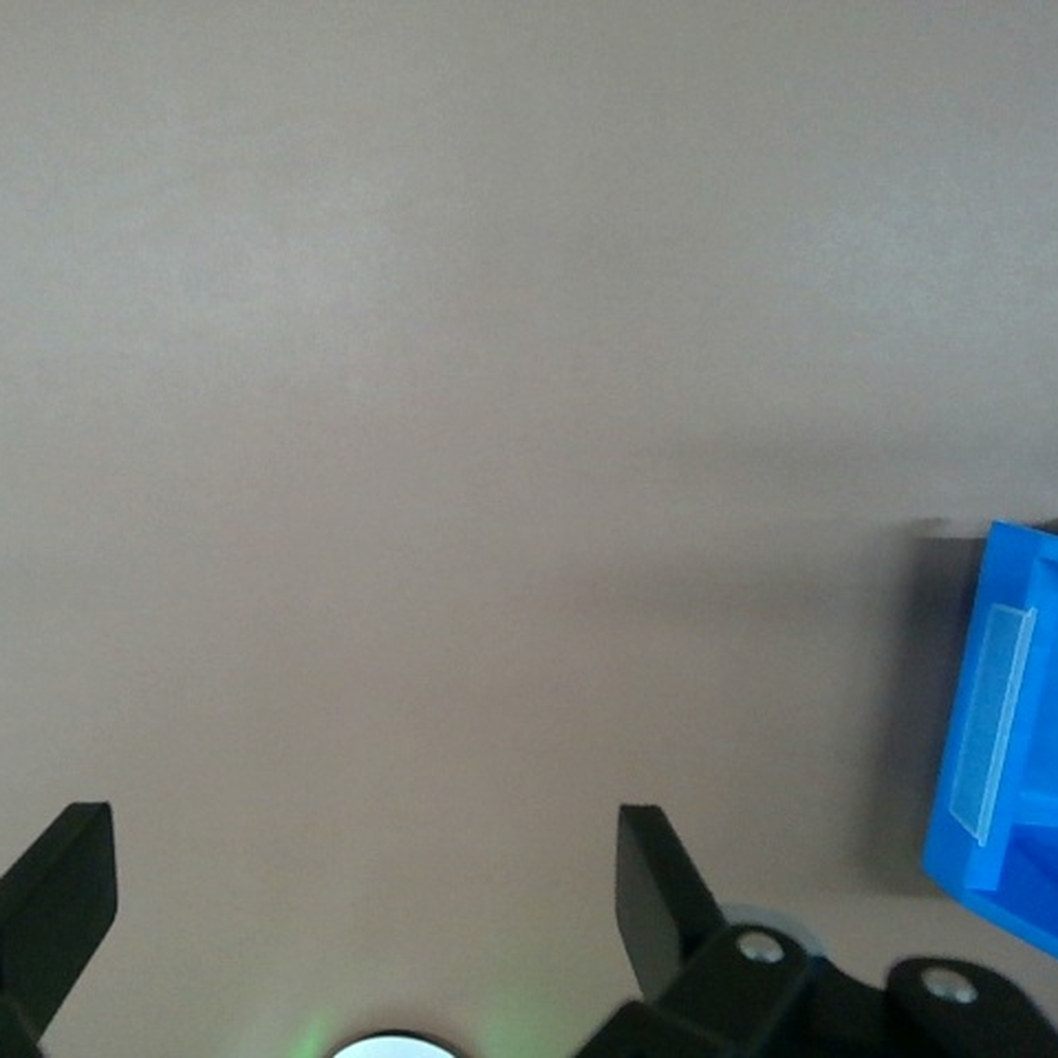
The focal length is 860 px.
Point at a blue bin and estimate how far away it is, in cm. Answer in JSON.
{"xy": [1028, 880], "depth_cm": 54.6}
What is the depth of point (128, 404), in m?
0.60
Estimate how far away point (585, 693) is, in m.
0.61
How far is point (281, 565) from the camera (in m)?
0.61
